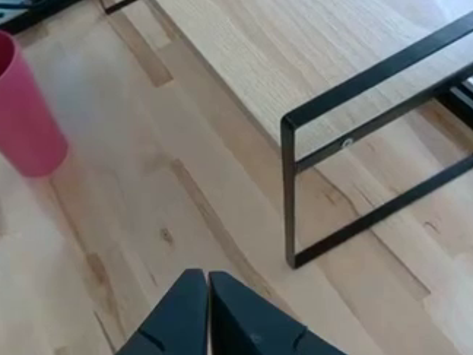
Does the end effector need a leftward or rightward shift to align with the tall pink-red tumbler? That's left.
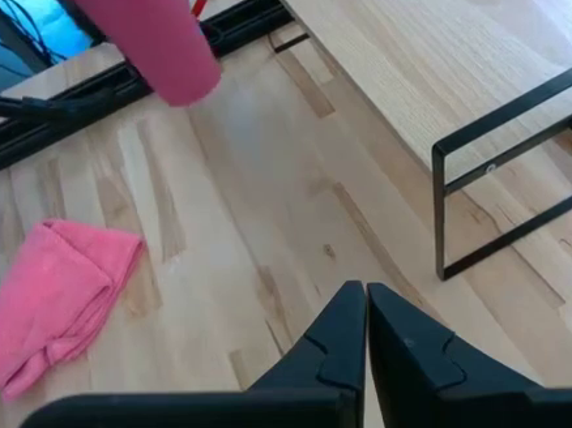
Does the end effector need a leftward or rightward shift to align with the tumbler at pixel 153,46? That's left.
